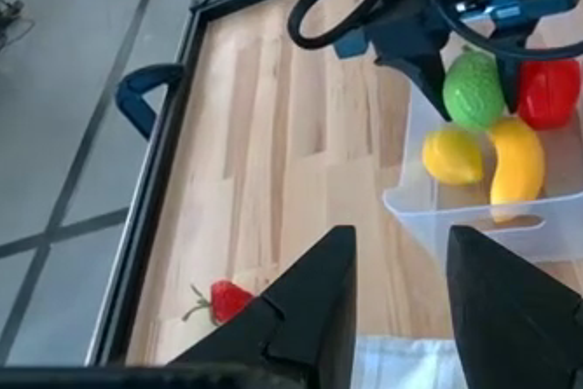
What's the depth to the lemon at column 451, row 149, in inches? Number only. 16.9
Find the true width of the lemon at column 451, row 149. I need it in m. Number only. 0.044
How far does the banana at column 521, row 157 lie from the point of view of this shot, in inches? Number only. 15.6
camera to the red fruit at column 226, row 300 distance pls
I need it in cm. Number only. 45.7
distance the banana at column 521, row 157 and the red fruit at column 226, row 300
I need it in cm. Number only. 25.7
